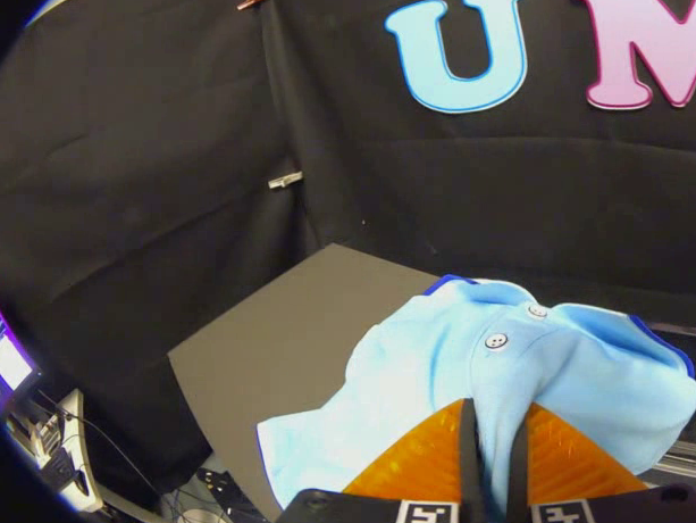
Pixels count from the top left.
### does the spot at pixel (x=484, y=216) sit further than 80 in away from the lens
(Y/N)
N

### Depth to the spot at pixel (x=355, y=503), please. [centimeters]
7 cm

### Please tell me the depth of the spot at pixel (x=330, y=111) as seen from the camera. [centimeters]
103 cm

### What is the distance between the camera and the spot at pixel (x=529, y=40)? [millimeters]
519 mm

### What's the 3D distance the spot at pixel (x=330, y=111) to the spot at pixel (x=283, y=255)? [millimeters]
568 mm

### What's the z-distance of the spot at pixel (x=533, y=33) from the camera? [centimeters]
51 cm

